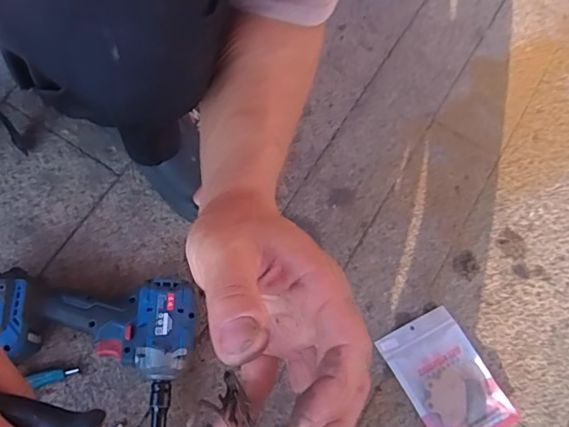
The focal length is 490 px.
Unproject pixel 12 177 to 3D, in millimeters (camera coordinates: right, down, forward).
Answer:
(-343, -46, 592)

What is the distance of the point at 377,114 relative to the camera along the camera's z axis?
2.271 ft

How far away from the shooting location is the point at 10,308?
46.3 cm

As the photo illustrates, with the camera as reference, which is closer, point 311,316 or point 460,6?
point 311,316

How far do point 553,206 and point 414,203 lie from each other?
179 millimetres

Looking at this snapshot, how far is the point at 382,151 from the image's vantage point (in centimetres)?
67.3

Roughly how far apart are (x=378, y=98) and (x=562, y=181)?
258 millimetres

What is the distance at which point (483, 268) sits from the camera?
62.4 cm

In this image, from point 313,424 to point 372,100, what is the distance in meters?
0.57

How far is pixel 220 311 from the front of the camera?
197 mm

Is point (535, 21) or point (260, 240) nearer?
point (260, 240)

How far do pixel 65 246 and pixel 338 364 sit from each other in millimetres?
463

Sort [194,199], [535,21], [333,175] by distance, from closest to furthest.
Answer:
1. [194,199]
2. [333,175]
3. [535,21]

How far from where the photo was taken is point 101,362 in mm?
517

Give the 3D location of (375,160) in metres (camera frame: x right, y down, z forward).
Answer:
(0.116, -0.067, 0.665)

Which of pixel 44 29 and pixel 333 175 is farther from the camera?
pixel 333 175

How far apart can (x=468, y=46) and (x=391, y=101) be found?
0.497 feet

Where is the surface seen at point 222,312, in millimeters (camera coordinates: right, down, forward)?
(-25, 41, 196)

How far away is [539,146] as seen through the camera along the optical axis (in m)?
0.70

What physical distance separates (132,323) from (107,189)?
0.19 m

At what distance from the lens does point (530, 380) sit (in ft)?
1.90

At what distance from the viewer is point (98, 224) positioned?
585 mm

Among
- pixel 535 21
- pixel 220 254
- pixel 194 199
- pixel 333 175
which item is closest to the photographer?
pixel 220 254
